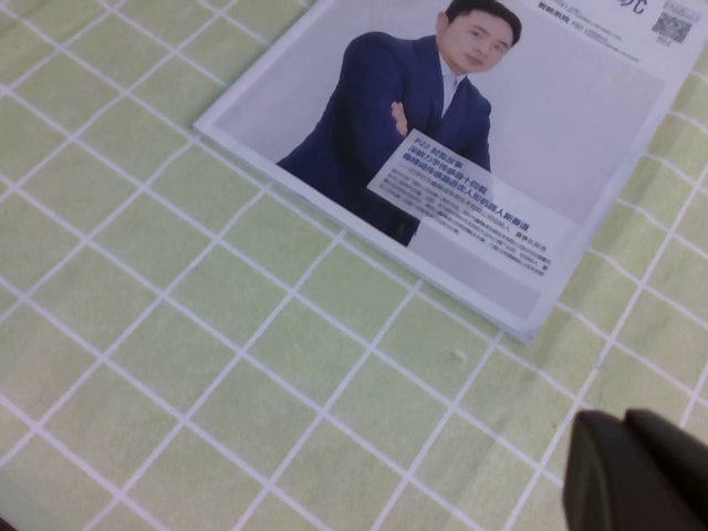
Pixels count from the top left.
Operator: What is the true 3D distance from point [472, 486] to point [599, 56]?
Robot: I'd say 28.3cm.
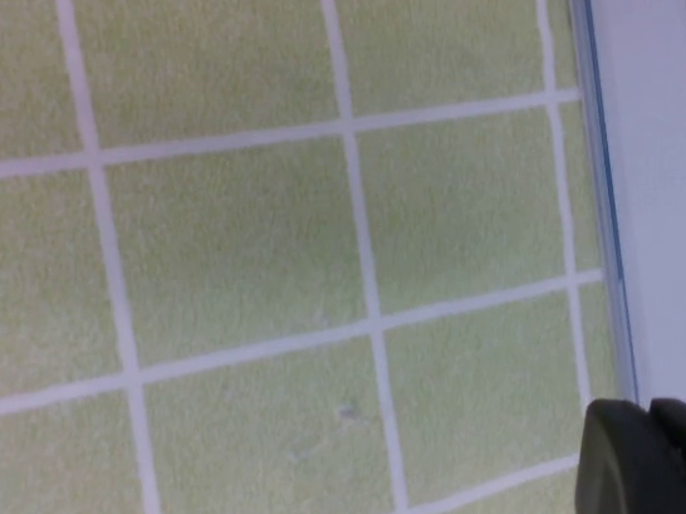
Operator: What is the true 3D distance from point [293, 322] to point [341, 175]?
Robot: I'd say 3.3cm.
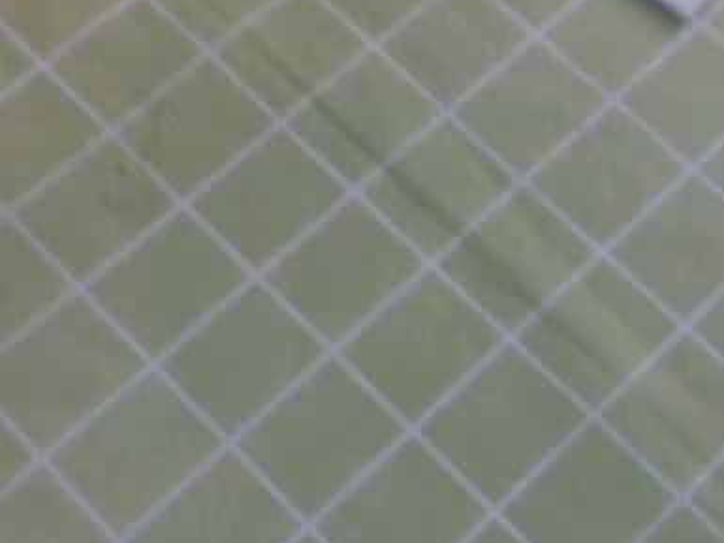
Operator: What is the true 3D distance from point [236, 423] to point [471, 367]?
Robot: I'd say 8.5cm.
